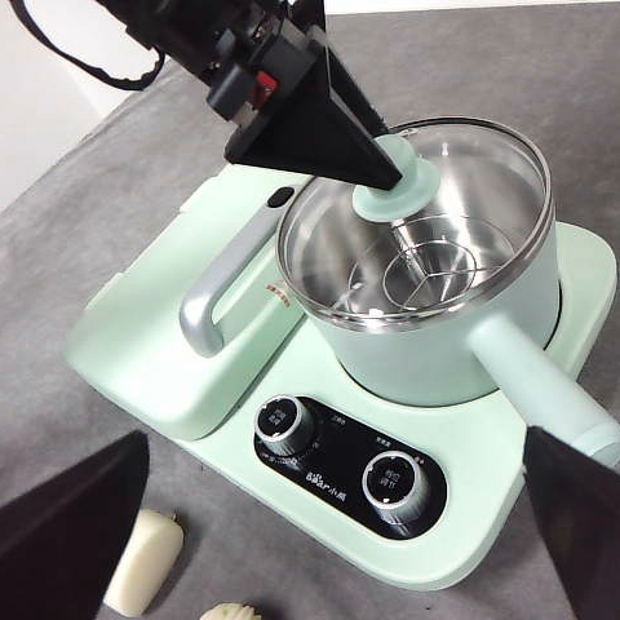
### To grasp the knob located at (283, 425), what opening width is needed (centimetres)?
3.7 centimetres

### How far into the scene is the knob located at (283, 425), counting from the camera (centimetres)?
35.2 centimetres

